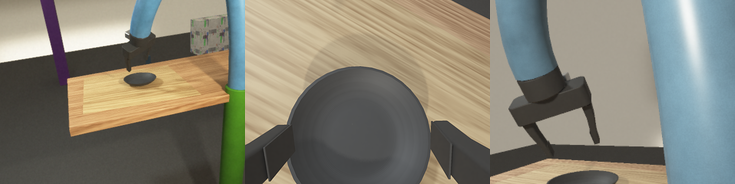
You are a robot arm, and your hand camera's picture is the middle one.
which farther the spot at x=468, y=122 vs the bowl at x=359, y=130: the spot at x=468, y=122
which farther the spot at x=400, y=87 vs the spot at x=484, y=69: the spot at x=484, y=69
which farther the spot at x=394, y=128 vs the spot at x=432, y=56: the spot at x=432, y=56
camera range to the spot at x=377, y=55: 9.3 in
depth reading for the spot at x=387, y=16: 10.1 in
